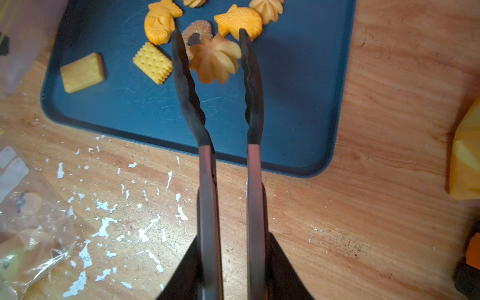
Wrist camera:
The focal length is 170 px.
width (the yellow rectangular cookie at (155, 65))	0.03 m
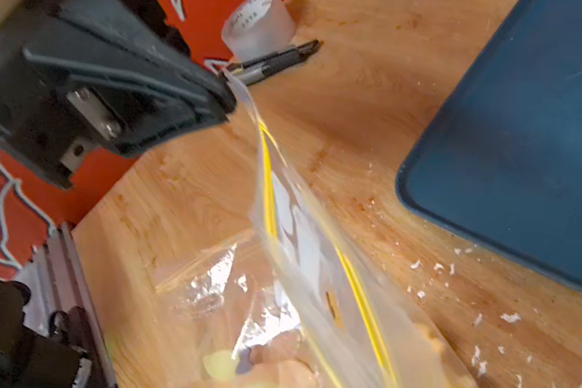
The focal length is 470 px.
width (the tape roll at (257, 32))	0.09 m
